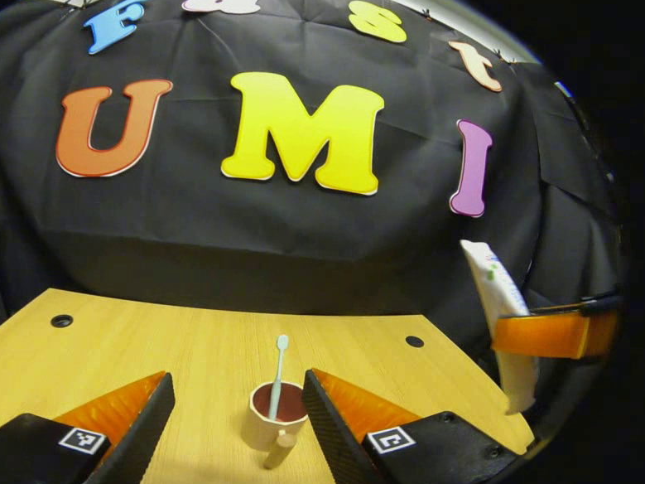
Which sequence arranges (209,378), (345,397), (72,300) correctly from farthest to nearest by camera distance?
1. (72,300)
2. (209,378)
3. (345,397)

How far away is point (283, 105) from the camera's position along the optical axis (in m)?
0.500

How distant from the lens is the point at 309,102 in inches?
20.13

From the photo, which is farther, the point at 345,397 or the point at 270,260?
the point at 270,260

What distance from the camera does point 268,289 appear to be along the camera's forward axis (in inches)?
21.93

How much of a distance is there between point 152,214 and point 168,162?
12.7cm

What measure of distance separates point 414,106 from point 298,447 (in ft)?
2.608

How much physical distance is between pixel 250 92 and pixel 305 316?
588mm

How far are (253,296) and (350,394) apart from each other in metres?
0.475

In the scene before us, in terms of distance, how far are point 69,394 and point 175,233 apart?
395 millimetres

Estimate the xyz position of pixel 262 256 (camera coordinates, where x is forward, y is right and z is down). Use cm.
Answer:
(52.7, -12.1, 3.3)

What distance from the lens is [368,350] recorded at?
0.503 metres

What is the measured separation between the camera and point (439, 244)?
2.164 feet

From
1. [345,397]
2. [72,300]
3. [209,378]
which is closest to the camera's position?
[345,397]

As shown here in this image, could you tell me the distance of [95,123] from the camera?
37.7 cm

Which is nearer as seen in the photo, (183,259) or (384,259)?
(183,259)

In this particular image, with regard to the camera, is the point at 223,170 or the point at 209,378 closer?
the point at 209,378

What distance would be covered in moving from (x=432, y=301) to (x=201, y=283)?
0.623m

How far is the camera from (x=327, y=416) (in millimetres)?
94

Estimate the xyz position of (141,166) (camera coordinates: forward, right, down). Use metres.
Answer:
(0.431, -0.352, -0.190)

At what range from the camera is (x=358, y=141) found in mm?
548

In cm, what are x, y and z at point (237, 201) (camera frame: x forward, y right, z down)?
(50.1, -16.5, -9.3)

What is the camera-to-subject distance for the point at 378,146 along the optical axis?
56.0cm
